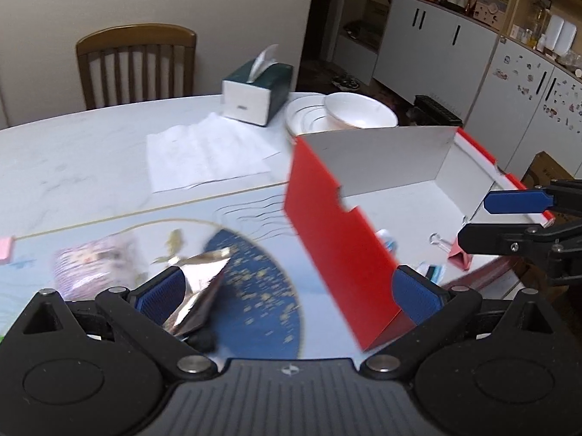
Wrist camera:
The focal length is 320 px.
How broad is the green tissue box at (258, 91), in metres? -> 0.110 metres
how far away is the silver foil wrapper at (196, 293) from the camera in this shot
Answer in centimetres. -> 24.0 centimetres
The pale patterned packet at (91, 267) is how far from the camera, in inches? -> 9.7 inches
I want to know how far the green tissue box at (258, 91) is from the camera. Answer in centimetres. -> 50.6 centimetres
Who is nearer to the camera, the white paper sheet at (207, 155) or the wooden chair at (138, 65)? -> The white paper sheet
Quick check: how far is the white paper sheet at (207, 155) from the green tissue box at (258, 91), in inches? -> 5.5 inches
